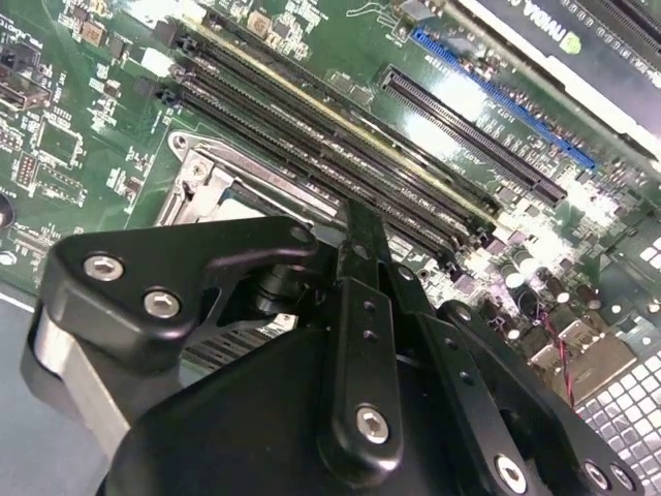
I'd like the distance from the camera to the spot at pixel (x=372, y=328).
0.088 m
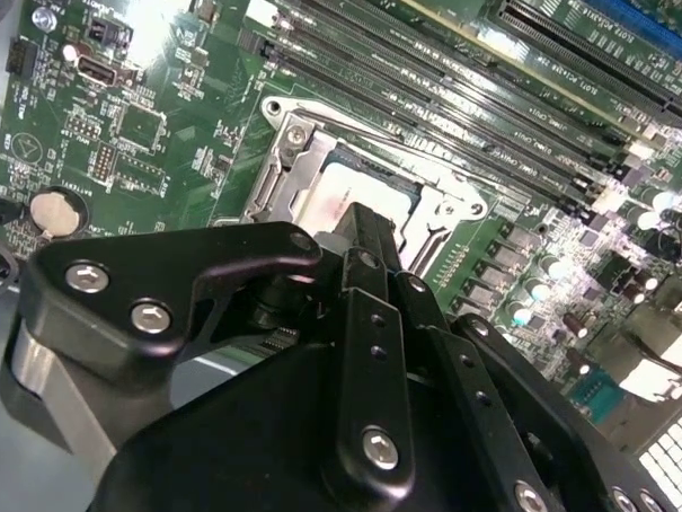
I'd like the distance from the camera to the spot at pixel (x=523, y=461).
0.075 m
